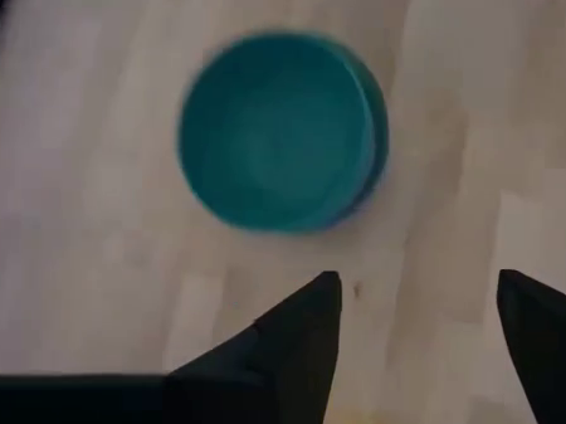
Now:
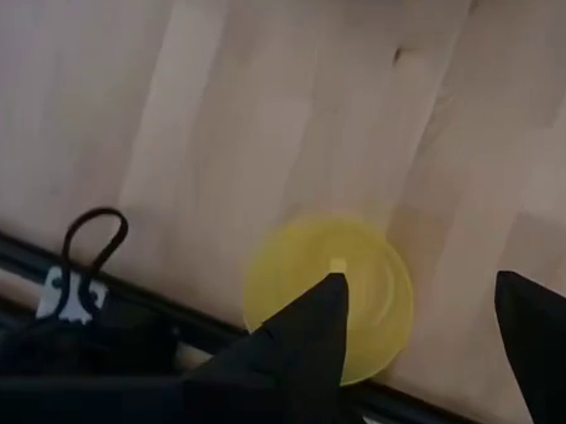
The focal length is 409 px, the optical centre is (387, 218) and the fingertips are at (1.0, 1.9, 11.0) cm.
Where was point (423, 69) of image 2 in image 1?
[379, 298]
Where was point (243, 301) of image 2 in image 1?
out of view
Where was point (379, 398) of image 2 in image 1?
out of view
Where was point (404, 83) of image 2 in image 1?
[367, 311]
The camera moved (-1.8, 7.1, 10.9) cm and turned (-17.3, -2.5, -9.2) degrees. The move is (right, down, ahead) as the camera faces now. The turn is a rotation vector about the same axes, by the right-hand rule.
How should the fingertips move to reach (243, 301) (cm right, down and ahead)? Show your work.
In image 1: out of view, so can't triangulate
Depth by eye ≈ 32.5 cm
Right of the camera = (x - centre x) · depth / focal length = (243 - 387) · 32.5 / 409 = -11.4 cm
Down from the camera = (y - centre y) · depth / focal length = (301 - 218) · 32.5 / 409 = 6.6 cm
Offset = (right, down, depth) - fingertips = (-11.4, 6.6, 32.5) - (1.0, 1.9, 11.0) = (-12.4, 4.7, 21.5) cm
Between the fingers? no
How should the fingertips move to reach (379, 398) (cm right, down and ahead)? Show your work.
In image 1: out of view, so can't triangulate
Depth by eye ≈ 31.3 cm
Right of the camera = (x - centre x) · depth / focal length = (379 - 387) · 31.3 / 409 = -0.6 cm
Down from the camera = (y - centre y) · depth / focal length = (398 - 218) · 31.3 / 409 = 13.8 cm
Offset = (right, down, depth) - fingertips = (-0.6, 13.8, 31.3) - (1.0, 1.9, 11.0) = (-1.6, 11.9, 20.3) cm
Between the fingers? no
